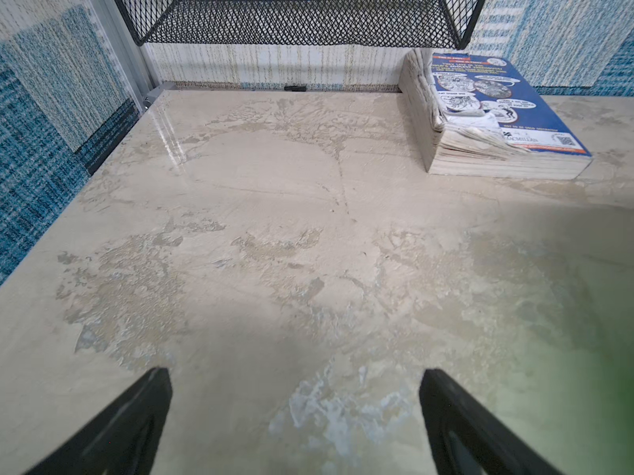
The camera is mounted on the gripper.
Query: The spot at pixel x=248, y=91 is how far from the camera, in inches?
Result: about 14.4 inches
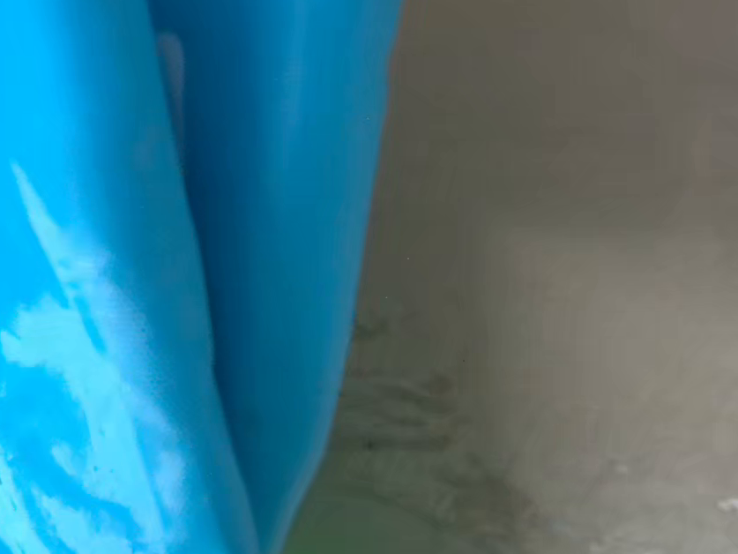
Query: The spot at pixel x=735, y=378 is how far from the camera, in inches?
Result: about 5.5 inches
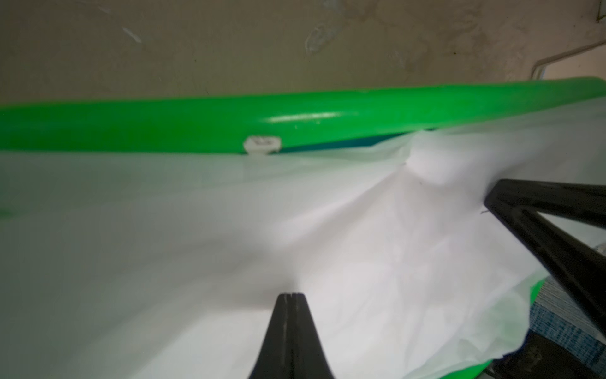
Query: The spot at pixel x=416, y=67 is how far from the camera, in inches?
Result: about 7.4 inches
